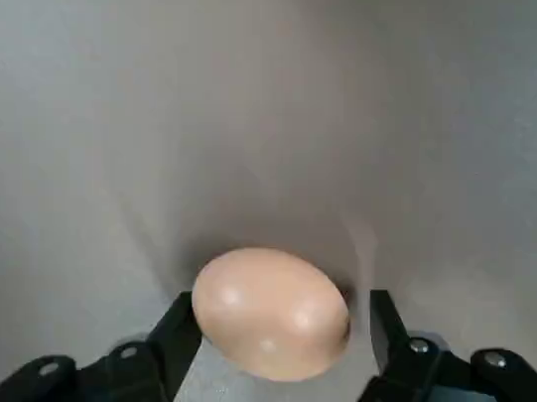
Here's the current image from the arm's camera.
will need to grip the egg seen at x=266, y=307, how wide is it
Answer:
The egg seen at x=266, y=307 is approximately 5.8 centimetres in width.
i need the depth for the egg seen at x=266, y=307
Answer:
Measured from the camera, the egg seen at x=266, y=307 is 12.9 centimetres away.
